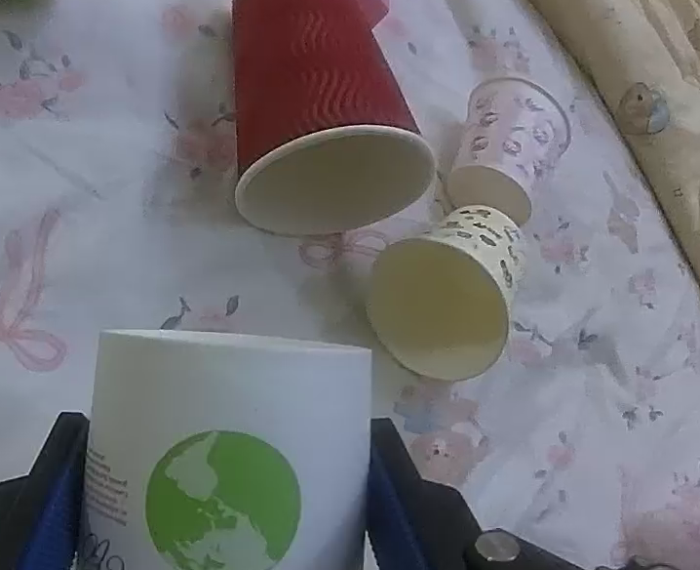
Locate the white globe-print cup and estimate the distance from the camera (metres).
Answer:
(219, 549), 0.084 metres

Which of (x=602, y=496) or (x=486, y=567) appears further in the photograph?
(x=602, y=496)

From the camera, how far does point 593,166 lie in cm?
44.8

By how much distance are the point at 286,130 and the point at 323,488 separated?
161 mm

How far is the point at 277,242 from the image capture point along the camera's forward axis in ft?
0.92

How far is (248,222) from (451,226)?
0.311ft

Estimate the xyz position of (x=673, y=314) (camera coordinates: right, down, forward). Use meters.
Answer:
(0.274, 0.025, 0.452)

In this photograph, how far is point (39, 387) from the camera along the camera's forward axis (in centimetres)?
19.5

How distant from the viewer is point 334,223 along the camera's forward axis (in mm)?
285

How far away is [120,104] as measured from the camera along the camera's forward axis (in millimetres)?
249

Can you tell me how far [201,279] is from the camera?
25.1 cm

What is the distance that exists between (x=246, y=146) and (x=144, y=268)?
65mm

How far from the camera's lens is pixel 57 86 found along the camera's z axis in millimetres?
233

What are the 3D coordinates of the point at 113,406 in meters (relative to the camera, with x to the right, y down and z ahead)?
(-0.038, 0.020, 0.091)

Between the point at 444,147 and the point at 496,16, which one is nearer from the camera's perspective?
the point at 444,147

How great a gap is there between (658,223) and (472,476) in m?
0.32

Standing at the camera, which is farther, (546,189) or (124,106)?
(546,189)

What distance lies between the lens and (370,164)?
0.24 meters
